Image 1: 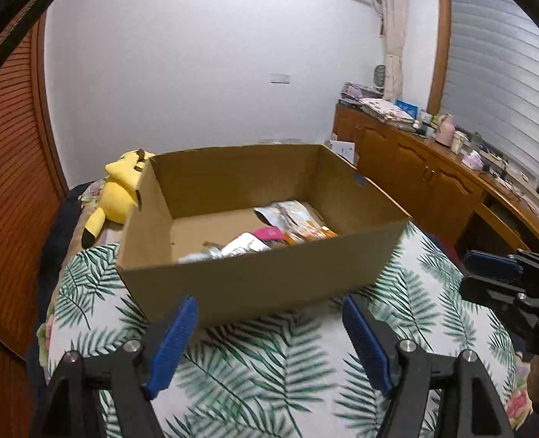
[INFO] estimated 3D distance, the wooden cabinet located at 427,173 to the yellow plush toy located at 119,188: 1657 mm
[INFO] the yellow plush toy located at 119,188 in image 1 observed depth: 702 mm
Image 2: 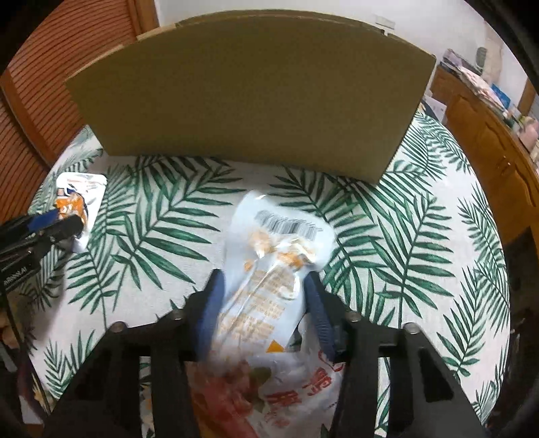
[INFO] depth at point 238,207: 145 mm
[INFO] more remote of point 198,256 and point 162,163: point 162,163
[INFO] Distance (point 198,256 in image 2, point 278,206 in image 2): 67 mm
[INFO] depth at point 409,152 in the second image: 188 mm
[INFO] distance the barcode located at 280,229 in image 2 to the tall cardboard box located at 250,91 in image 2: 91 mm
